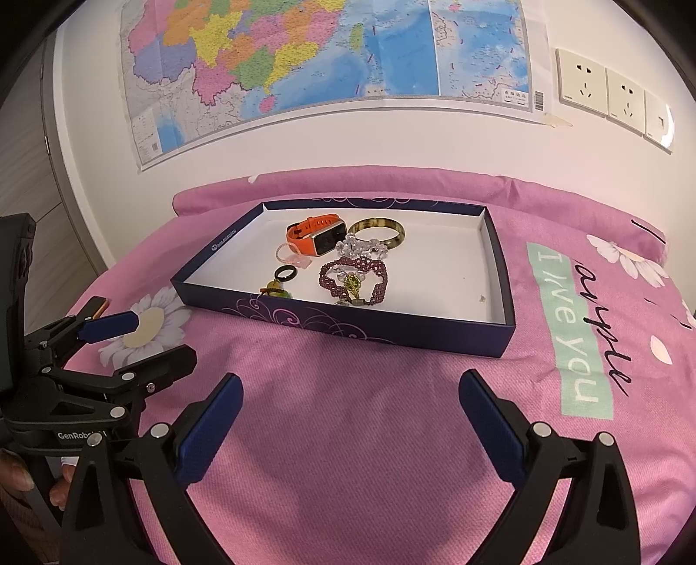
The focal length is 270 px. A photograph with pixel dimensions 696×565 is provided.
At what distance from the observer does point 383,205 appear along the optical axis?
0.978 feet

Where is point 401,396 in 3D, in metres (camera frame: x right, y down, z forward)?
(0.031, 0.056, 0.147)

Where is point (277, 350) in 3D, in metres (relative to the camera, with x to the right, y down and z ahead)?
(-0.052, 0.036, 0.185)

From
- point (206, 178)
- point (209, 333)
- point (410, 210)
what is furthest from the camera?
point (206, 178)

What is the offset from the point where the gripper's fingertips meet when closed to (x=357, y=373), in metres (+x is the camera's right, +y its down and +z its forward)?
(0.004, 0.009, 0.034)

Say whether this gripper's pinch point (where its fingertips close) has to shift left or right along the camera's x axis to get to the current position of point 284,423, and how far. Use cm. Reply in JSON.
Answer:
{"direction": "left", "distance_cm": 4.0}

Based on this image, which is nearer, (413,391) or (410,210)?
(413,391)

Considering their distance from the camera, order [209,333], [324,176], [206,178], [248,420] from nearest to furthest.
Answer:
[248,420], [209,333], [324,176], [206,178]

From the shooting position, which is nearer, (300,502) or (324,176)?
(300,502)

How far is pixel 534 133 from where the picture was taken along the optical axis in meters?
0.246

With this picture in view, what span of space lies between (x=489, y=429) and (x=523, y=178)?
373mm

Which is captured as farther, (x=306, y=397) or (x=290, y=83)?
(x=290, y=83)

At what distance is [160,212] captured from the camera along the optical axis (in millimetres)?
611

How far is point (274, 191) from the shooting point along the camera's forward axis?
0.430m

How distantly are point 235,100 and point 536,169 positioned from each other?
0.508 metres

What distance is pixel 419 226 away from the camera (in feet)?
0.948

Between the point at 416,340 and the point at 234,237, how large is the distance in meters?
0.254

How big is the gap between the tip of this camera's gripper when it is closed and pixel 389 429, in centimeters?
4.0

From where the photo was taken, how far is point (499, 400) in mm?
80

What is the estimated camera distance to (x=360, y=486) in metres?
0.111

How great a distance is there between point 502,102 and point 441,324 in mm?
331

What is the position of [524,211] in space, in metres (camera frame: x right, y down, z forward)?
(0.247, -0.126, 0.302)

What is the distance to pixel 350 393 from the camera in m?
0.154

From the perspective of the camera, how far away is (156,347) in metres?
0.199

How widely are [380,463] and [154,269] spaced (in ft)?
1.249

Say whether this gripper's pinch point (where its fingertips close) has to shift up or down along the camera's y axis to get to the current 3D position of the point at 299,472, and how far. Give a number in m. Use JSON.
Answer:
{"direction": "down", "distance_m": 0.055}

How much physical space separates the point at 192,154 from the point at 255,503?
628 millimetres
